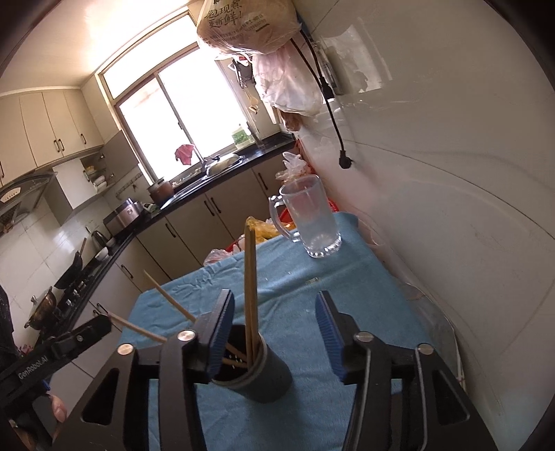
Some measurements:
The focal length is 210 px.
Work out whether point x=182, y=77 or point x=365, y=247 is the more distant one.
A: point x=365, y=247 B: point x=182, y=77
B
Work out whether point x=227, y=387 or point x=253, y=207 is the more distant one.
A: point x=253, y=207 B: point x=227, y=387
A
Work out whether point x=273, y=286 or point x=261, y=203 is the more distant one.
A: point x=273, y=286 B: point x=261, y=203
B
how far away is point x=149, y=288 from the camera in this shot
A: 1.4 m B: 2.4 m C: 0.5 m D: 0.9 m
A
